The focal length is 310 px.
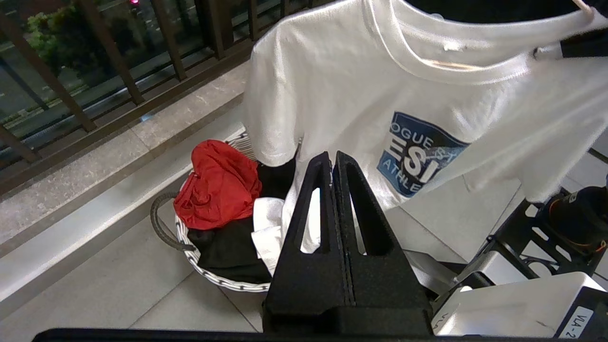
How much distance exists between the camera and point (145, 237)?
3.549 ft

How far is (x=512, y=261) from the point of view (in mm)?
506

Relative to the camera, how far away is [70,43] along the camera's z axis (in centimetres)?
71.7

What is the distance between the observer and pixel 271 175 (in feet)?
2.412

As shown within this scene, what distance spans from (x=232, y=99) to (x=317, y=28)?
0.648m

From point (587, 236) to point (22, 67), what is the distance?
44.34 inches

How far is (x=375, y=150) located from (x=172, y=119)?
2.177 feet

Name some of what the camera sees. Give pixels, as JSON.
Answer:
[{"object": "laundry basket", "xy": [209, 276]}]

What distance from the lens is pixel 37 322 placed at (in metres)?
0.911

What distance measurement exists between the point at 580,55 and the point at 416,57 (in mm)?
162

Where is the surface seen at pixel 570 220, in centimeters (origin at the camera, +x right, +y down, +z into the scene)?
(43.4, 7.4, 50.1)

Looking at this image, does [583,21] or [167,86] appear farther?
[167,86]

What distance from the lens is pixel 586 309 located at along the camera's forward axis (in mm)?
238

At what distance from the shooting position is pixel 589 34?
1.016ft

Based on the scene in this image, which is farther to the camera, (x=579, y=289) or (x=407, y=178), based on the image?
(x=407, y=178)

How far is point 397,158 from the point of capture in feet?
1.701

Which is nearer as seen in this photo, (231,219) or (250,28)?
(231,219)

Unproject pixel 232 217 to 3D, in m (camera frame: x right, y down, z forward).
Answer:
(-0.157, 0.094, 0.681)
